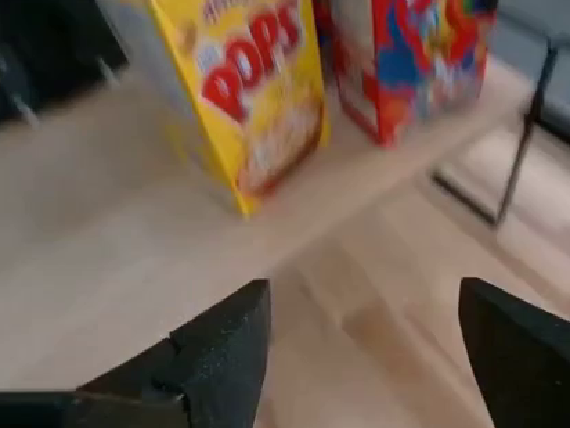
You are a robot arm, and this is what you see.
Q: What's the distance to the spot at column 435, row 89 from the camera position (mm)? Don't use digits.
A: Two hundred twenty-nine millimetres.
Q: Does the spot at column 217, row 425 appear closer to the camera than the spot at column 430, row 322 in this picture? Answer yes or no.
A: Yes.
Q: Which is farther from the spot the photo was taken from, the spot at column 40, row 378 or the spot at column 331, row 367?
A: The spot at column 331, row 367.
